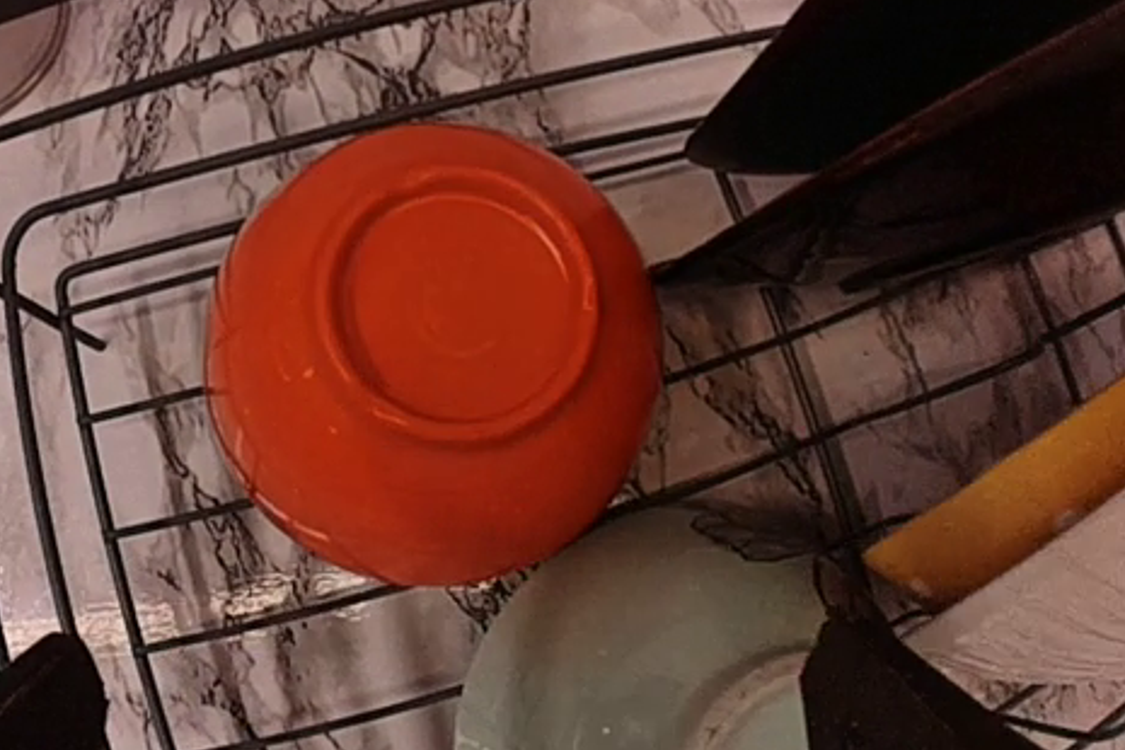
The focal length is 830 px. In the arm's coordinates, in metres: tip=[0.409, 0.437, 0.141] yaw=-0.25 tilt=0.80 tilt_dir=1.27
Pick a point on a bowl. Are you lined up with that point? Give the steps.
Bowl: pixel (434, 344)
Spot straight below the gripper: (424, 611)
Offset right in the picture ≈ 0.000 m
Offset up in the picture ≈ 0.056 m
Picture right, in the arm's axes = (cos(yaw), sin(yaw)) = (cos(-0.25), sin(-0.25)) = (0.969, -0.247)
Picture up, in the arm's axes = (-sin(yaw), cos(yaw)) = (0.247, 0.969)
Move = offset right × picture right + offset up × picture up = 0.000 × (0.969, -0.247) + 0.056 × (0.247, 0.969) = (0.014, 0.054) m
Target = tip + move = (0.409, 0.437) + (0.014, 0.054) = (0.423, 0.491) m
Length of the move = √(0.014² + 0.054²) = 0.056 m
Lined up (within 0.02 m)? 0.056 ≥ 0.02, so no
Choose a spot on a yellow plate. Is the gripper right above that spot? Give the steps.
Yellow plate: pixel (1056, 477)
Spot straight below the gripper: (424, 611)
Offset right in the picture ≈ 0.089 m
Offset up in the picture ≈ 0.020 m
Picture right, in the arm's axes = (cos(yaw), sin(yaw)) = (cos(-0.25), sin(-0.25)) = (0.969, -0.247)
Picture up, in the arm's axes = (-sin(yaw), cos(yaw)) = (0.247, 0.969)
Move = offset right × picture right + offset up × picture up = 0.089 × (0.969, -0.247) + 0.020 × (0.247, 0.969) = (0.091, -0.003) m
Target = tip + move = (0.409, 0.437) + (0.091, -0.003) = (0.500, 0.434) m
Length of the move = √(0.091² + (-0.003)²) = 0.091 m
Lined up (within 0.02 m)? 0.091 ≥ 0.02, so no
